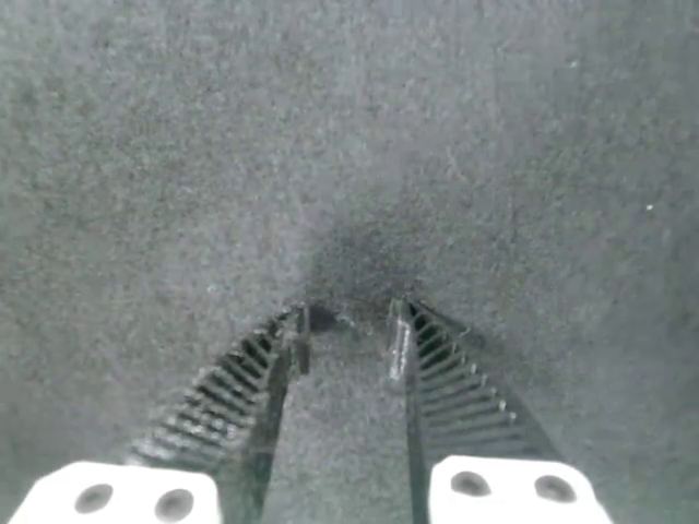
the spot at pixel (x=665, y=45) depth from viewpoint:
9.4 centimeters.
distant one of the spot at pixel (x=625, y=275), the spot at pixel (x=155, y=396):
The spot at pixel (x=155, y=396).
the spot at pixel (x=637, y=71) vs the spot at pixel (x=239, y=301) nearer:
The spot at pixel (x=637, y=71).
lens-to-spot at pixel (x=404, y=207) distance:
10.8 centimeters.
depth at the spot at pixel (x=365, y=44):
10.0 centimeters.
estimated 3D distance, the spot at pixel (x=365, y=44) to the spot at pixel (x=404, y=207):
3.4 centimeters.
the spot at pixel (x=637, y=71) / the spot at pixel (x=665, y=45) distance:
0.7 centimeters.
